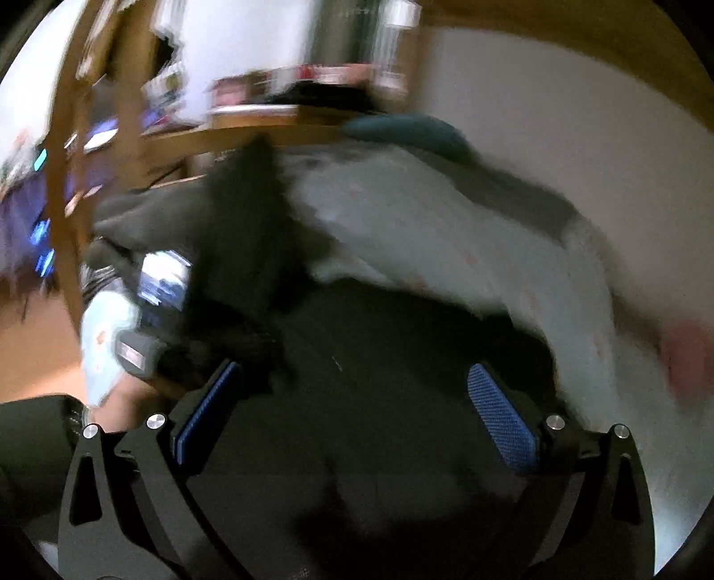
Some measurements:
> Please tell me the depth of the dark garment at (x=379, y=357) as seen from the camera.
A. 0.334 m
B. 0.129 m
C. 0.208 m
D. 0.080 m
A
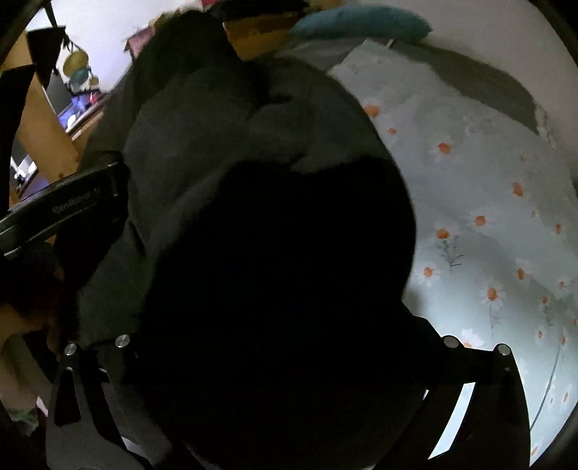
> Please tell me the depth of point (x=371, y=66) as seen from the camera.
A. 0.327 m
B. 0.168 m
A
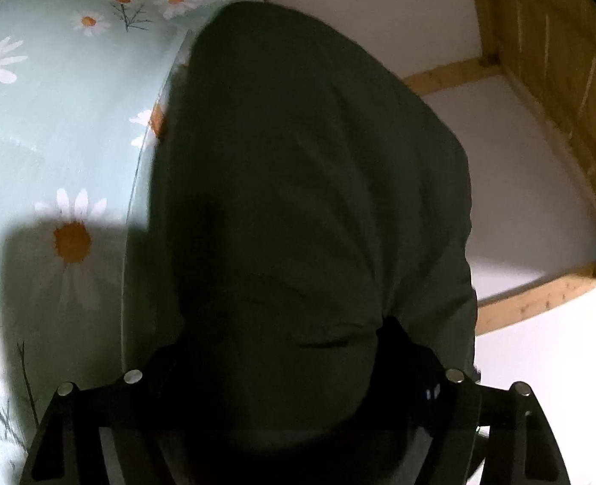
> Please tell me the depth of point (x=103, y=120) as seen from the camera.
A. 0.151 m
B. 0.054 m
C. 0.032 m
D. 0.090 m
D
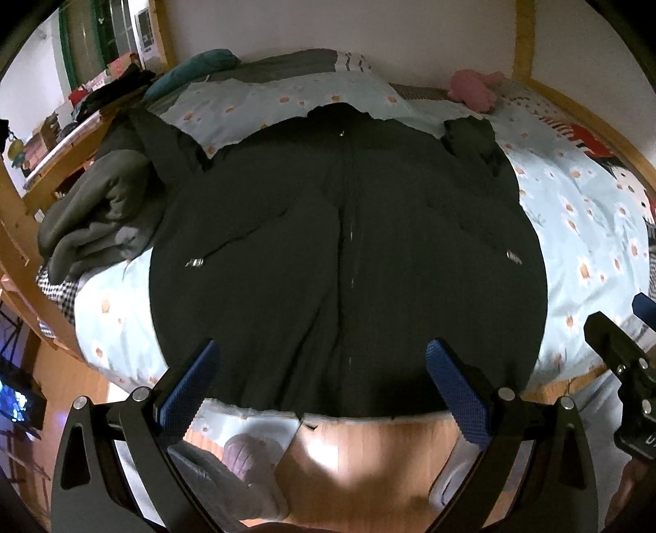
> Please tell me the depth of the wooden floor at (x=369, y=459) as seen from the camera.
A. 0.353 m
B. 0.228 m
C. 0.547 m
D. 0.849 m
C
